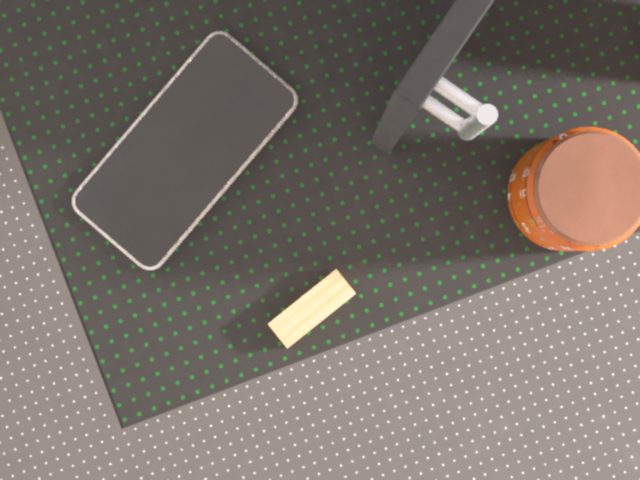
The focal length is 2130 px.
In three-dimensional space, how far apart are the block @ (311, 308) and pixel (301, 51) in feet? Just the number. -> 0.5
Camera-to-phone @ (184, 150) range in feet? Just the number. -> 4.5
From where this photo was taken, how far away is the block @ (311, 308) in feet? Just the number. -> 4.5
